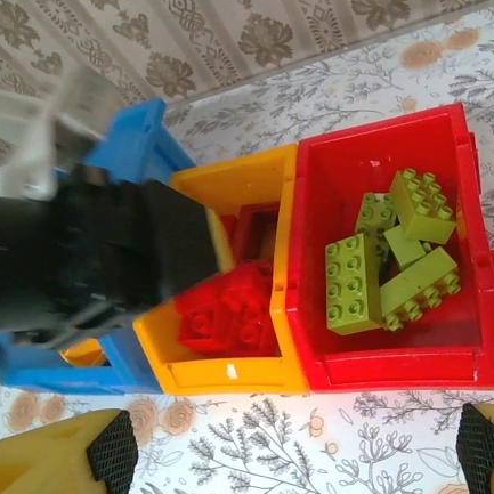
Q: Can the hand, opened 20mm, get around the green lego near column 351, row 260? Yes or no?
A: no
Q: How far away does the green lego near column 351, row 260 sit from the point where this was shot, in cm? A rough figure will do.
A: The camera is 31cm from the green lego near column 351, row 260.
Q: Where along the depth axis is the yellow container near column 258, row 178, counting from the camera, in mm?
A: About 368mm.
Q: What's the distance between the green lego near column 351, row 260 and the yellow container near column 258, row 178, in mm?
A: Approximately 114mm.
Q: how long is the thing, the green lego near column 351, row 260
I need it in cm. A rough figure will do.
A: 7cm end to end.
